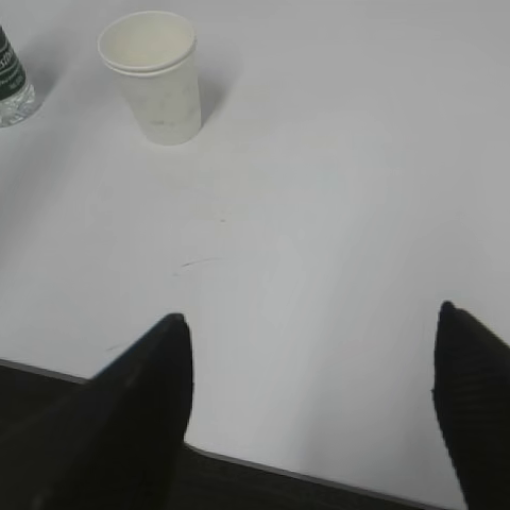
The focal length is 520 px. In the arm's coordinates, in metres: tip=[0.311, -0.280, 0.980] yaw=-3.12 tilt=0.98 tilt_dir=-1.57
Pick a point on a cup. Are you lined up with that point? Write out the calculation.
Cup: at (155, 78)
Going straight down, the gripper lands at: (299, 477)
Error right in the picture ≈ -0.106 m
Error up in the picture ≈ 0.266 m
Picture right, in the arm's axes = (cos(yaw), sin(yaw)) = (cos(-3.12), sin(-3.12)) = (-1.000, -0.022)
Picture up, in the arm's axes = (-sin(yaw), cos(yaw)) = (0.022, -1.000)
Move = error right × picture right + error up × picture up = -0.106 × (-1.000, -0.022) + 0.266 × (0.022, -1.000) = (0.112, -0.264) m
New position = tip + move = (0.311, -0.280) + (0.112, -0.264) = (0.423, -0.544) m
Length of the move = √(0.112² + (-0.264)²) = 0.287 m
Lined up (within 0.02 m)? 0.287 ≥ 0.02, so no
